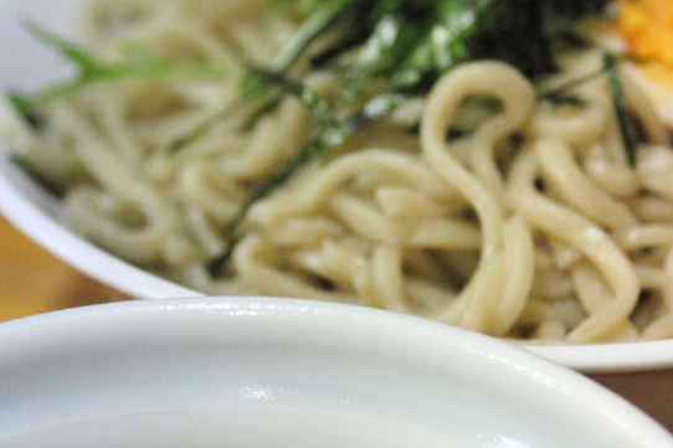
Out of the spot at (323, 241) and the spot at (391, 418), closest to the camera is the spot at (391, 418).
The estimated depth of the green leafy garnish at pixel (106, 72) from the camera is 476 mm.
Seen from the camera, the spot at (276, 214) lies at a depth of 437 mm.
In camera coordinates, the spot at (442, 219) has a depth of 433 mm.
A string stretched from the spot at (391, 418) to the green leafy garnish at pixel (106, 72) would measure 191 mm.
